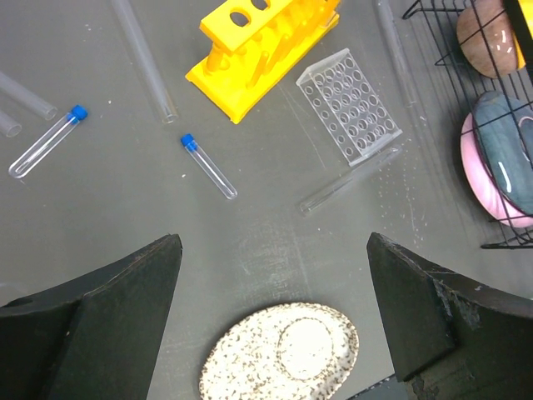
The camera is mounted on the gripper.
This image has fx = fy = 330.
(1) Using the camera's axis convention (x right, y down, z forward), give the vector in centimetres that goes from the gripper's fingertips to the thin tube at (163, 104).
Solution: (-11.7, -12.3, 20.3)
